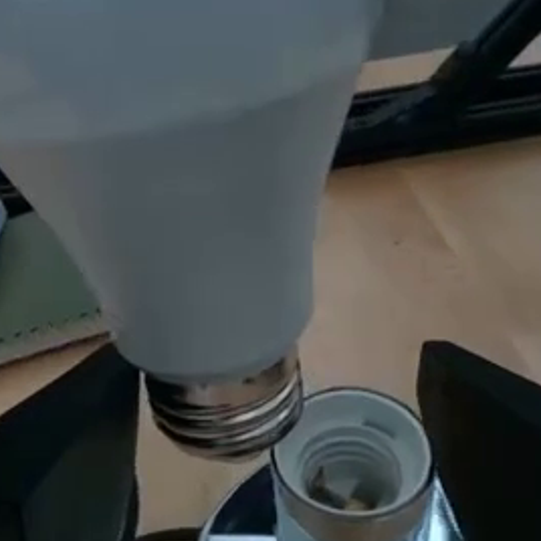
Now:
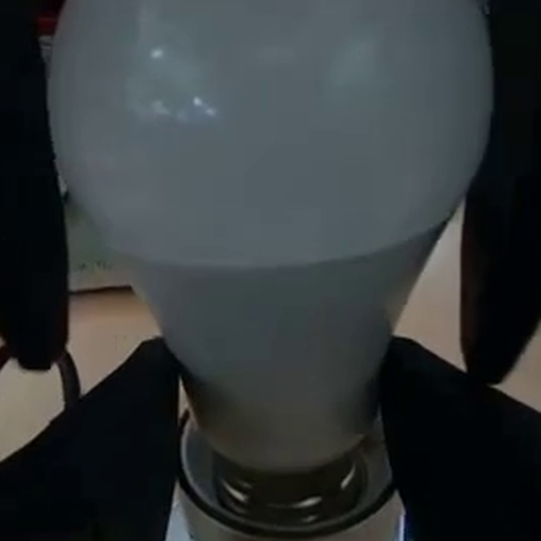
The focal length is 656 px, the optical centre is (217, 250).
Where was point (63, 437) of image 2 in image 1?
on the gripper
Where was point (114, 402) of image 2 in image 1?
on the gripper
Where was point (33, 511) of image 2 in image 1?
on the gripper
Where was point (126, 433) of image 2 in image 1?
on the gripper
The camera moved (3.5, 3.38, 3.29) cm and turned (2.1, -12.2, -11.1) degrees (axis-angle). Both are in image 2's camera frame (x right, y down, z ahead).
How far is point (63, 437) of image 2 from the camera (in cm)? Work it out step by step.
Same point in image 1: it moves with the camera, so can't triangulate
Depth by eye ≈ 7.1 cm
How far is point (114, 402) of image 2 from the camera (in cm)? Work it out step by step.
Same point in image 1: it moves with the camera, so can't triangulate
Depth by eye ≈ 8.0 cm
